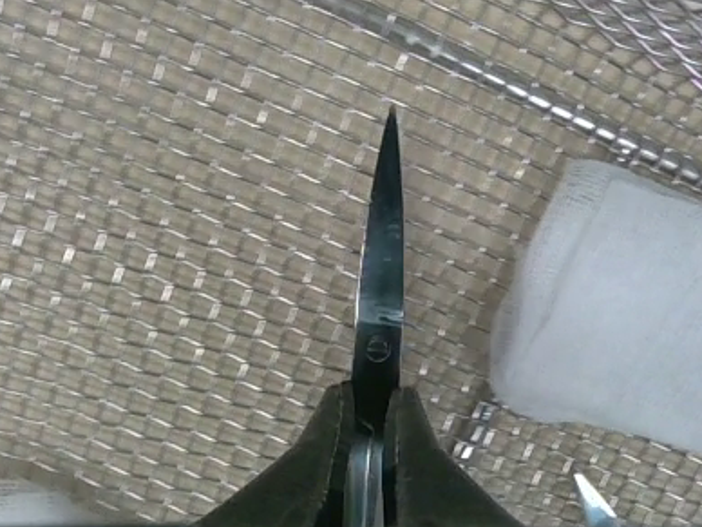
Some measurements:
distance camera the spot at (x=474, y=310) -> Approximately 150 mm
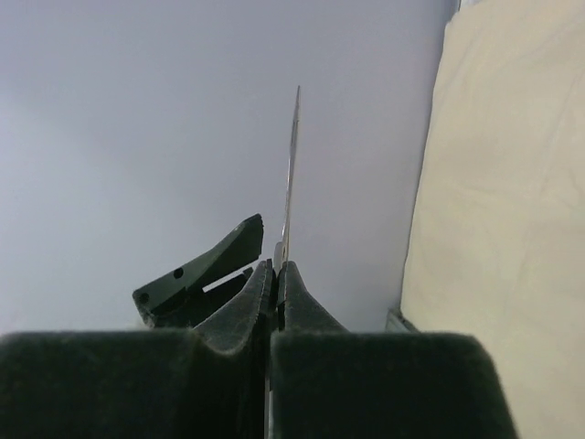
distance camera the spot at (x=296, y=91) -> Approximately 657 mm
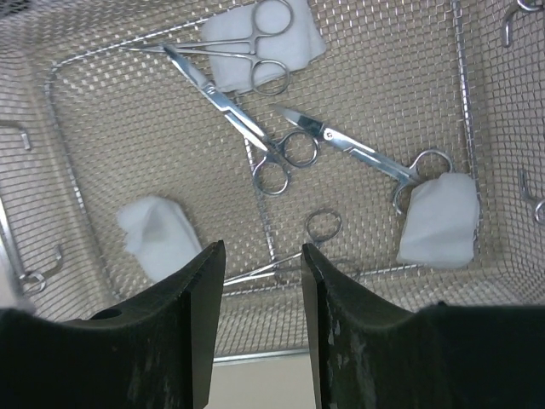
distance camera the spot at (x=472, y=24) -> Approximately 216 mm
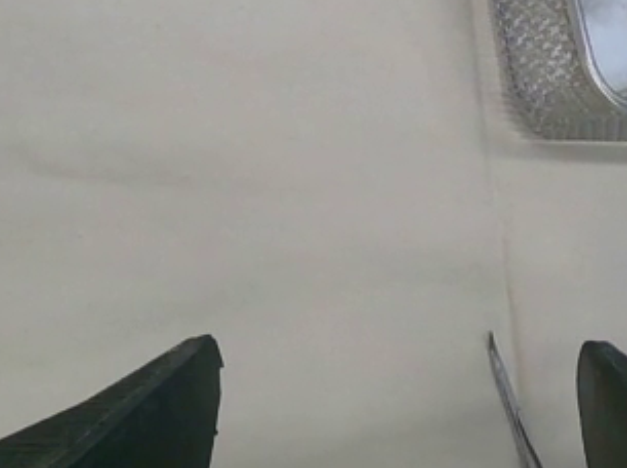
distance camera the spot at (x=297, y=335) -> Approximately 348 mm
